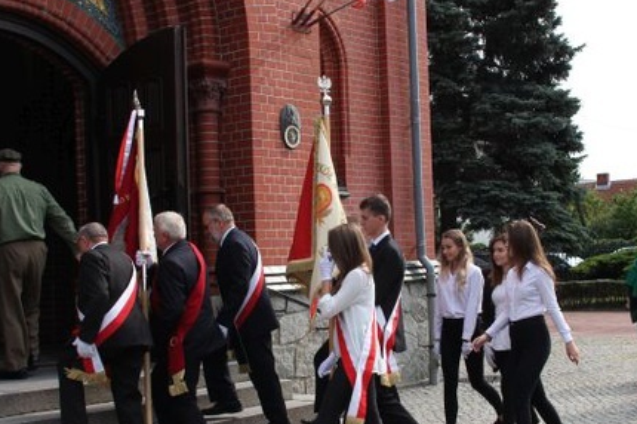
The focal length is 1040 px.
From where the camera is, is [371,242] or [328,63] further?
[328,63]

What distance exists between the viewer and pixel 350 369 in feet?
22.2

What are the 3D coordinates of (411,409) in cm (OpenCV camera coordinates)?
(95, 203, 1062)

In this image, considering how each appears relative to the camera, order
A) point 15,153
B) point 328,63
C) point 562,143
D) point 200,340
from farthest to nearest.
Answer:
point 562,143 → point 328,63 → point 15,153 → point 200,340

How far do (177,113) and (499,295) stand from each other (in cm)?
331

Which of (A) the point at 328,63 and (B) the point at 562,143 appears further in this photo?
(B) the point at 562,143

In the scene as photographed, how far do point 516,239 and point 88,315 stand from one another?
10.2 feet

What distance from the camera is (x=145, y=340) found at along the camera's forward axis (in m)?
6.94

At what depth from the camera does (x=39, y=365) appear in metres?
9.37

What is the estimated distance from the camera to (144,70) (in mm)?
9519

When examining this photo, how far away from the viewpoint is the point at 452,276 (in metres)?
8.47

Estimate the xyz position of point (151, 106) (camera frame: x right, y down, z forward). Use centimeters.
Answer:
(-150, -95, 948)

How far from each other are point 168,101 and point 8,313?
2.30 meters

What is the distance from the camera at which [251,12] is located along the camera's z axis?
34.7ft

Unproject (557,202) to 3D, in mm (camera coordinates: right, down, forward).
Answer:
(5263, -213, 22750)

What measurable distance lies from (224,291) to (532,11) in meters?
16.6

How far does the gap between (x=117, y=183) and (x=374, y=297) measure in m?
2.28

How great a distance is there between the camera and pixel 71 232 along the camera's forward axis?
29.0 ft

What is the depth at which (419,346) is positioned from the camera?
12.8 metres

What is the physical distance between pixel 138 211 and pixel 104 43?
2.99 m

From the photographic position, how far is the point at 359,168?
1315 cm

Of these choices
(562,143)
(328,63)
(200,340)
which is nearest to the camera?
(200,340)

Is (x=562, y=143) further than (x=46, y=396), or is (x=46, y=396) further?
(x=562, y=143)
